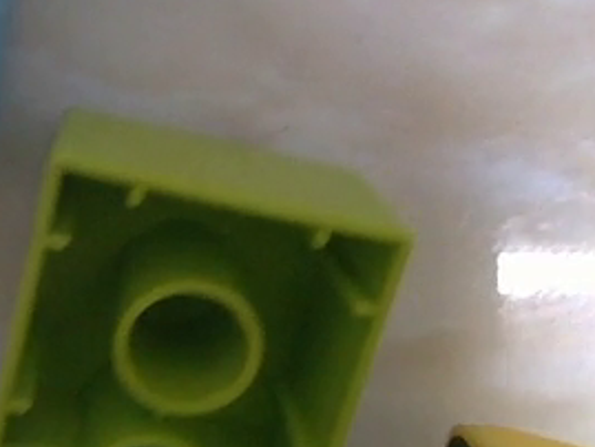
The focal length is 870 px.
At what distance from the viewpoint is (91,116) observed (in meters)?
0.087

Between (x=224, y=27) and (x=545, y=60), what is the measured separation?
35 mm

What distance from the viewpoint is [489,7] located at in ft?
0.313

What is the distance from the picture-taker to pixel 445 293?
0.106 m

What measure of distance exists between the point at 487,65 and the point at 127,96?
0.127 ft

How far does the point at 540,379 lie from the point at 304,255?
0.036 metres

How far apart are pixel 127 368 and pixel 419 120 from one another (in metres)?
0.042

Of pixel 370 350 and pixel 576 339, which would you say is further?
pixel 576 339

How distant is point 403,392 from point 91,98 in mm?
51

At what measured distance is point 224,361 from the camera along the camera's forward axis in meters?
0.083

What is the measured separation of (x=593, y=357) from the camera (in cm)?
11.2

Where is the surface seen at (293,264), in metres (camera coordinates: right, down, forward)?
(-0.001, 0.004, 0.095)

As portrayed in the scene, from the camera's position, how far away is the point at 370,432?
0.111 meters

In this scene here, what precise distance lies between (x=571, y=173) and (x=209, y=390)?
1.92 inches

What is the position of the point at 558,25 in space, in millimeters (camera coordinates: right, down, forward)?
(27, -21, 98)

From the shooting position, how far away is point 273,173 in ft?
0.281

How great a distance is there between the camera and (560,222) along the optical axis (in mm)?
106

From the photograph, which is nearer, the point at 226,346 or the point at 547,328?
the point at 226,346

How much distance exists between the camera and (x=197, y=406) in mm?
80

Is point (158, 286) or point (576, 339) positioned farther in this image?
point (576, 339)

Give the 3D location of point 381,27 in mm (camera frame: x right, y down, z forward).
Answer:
(9, -21, 94)
